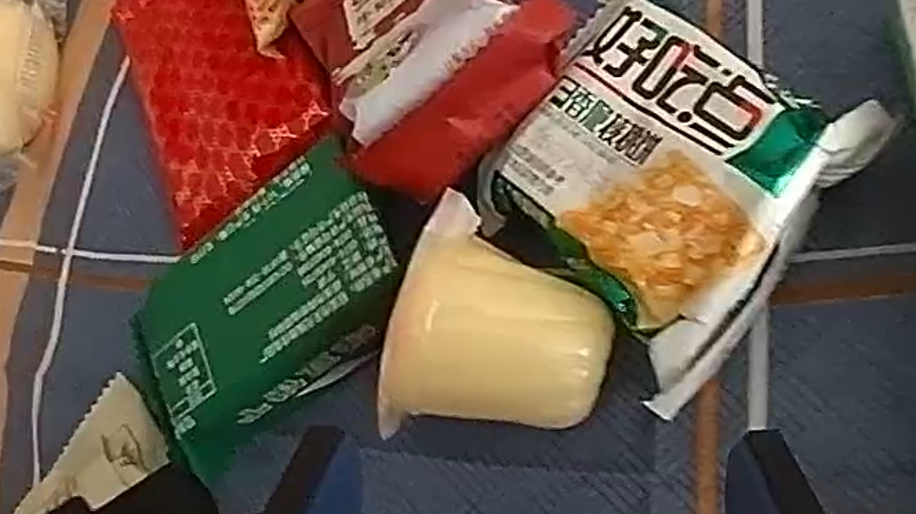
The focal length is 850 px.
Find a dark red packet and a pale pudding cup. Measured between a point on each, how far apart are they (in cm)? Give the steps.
Dark red packet: pixel (437, 65), depth: about 15.8 cm
Pale pudding cup: pixel (493, 341), depth: about 14.8 cm
Difference across the image: about 5.2 cm
Depth difference = 15.8 - 14.8 = 1.0 cm
Distance = sqrt(difference across the image^2 + depth difference^2) = sqrt(5.2^2 + 1.0^2) = 5.3 cm
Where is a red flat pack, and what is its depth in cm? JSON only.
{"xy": [217, 93], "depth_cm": 22.0}
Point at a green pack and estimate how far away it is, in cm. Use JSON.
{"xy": [272, 299], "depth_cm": 17.2}
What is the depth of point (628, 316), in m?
0.152
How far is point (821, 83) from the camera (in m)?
0.174
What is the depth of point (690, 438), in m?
0.158
